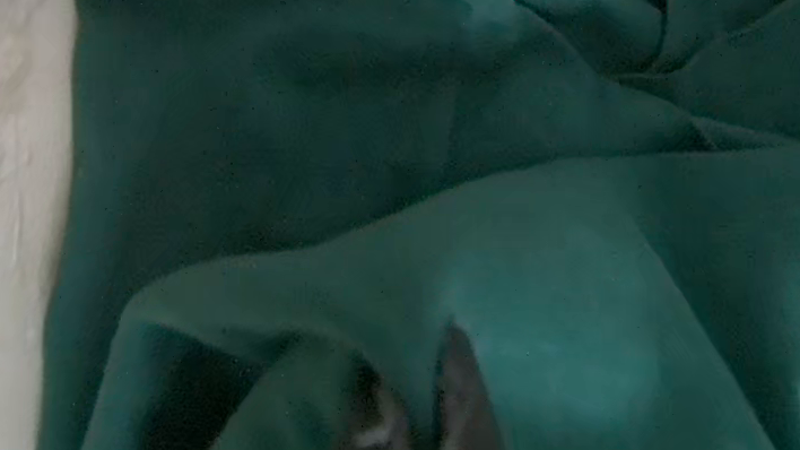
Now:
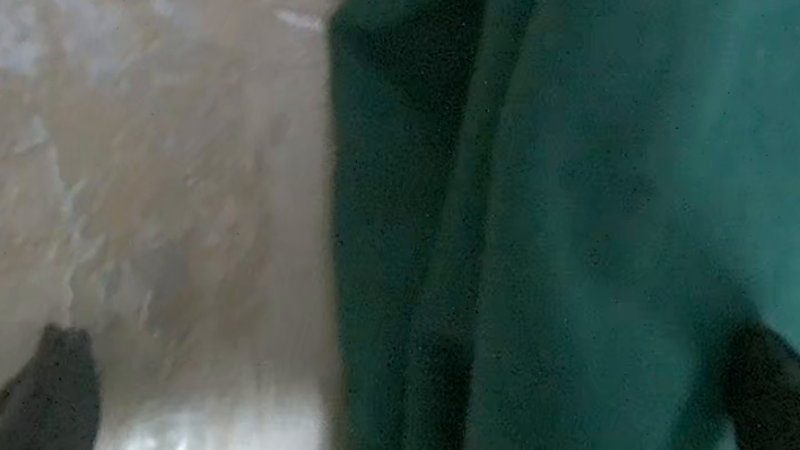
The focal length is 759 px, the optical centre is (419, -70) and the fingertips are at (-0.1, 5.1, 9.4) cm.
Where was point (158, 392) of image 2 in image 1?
out of view
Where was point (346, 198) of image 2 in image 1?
[82, 45]
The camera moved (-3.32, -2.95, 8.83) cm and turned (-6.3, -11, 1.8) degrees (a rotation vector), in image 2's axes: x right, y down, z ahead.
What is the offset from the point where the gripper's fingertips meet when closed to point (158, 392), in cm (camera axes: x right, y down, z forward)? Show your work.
Same point in image 1: out of view, so can't triangulate
Estimated depth ≈ 10.1 cm
Right of the camera ≈ -3.5 cm
Down from the camera ≈ 5.8 cm
From the fingertips = (right, down, depth) − fingertips = (-3.5, 5.8, 10.1) − (-0.1, 5.1, 9.4) = (-3.4, 0.7, 0.7) cm
If I closed now, would that point be between the fingertips? maybe
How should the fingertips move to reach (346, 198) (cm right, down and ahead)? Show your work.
Same point in image 1: (82, 45)
Lens distortion: small
With the camera's turn undone = (82, 45) rotated by (6.3, 11, -1.8) degrees = (249, -36)
Disparity in y = -36 − 198 = -234 px
Pixels from centre = -36 − (-70) = 34 px
Depth = (focal length × move down − pixels from centre × move ahead) / disparity = (759 × (-2.95) − 34 × 8.83) / (-234) = (-2239.05 − 300.22) / (-234) = -2539.27 / (-234) = 10.9 cm
Right of the camera ≈ -1.0 cm
Down from the camera ≈ 3.6 cm
From the fingertips = (right, down, depth) − fingertips = (-1.0, 3.6, 10.9) − (-0.1, 5.1, 9.4) = (-0.9, -1.5, 1.5) cm
If I closed now, would that point be between the fingertips? no
